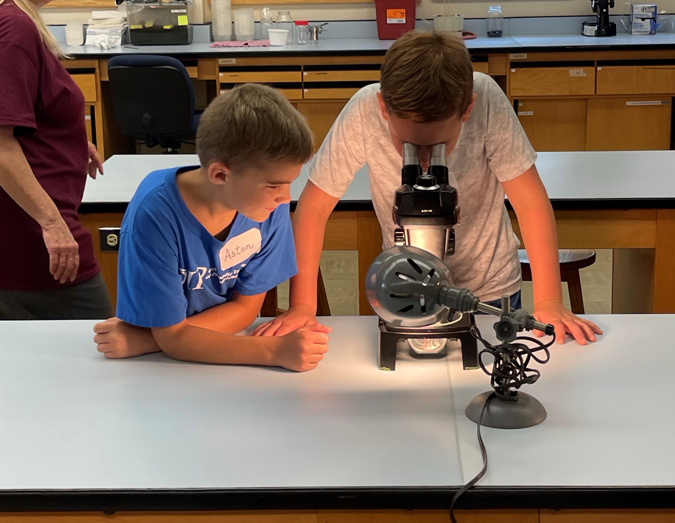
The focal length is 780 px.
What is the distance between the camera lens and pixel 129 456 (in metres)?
0.97

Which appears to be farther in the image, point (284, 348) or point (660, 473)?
point (284, 348)

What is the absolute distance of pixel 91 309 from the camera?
1.89 m

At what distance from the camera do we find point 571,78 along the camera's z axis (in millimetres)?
4688

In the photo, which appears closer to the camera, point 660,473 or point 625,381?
point 660,473

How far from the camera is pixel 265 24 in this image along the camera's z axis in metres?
5.30

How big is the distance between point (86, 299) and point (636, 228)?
56.1 inches

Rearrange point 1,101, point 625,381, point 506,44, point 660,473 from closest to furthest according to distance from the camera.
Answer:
point 660,473 < point 625,381 < point 1,101 < point 506,44

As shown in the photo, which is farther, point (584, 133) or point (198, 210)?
point (584, 133)

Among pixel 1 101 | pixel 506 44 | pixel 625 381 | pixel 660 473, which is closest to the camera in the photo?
pixel 660 473

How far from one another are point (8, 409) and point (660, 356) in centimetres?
98

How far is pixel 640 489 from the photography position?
881 millimetres

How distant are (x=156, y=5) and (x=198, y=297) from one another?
13.8 feet

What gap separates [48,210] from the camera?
1.78m

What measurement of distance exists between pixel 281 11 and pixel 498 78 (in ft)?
5.31

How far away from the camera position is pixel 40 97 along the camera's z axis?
1.76 m

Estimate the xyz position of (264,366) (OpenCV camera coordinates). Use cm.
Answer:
(-12, 17, 125)

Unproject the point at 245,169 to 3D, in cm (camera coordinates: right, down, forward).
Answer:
(-14, -14, 121)

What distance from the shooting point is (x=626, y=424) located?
3.37 feet

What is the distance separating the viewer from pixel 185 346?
126 centimetres

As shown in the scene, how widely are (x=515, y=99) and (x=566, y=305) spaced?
75.9 inches

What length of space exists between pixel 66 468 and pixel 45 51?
3.69ft

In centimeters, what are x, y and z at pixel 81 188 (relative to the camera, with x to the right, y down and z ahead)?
(-63, -18, 193)
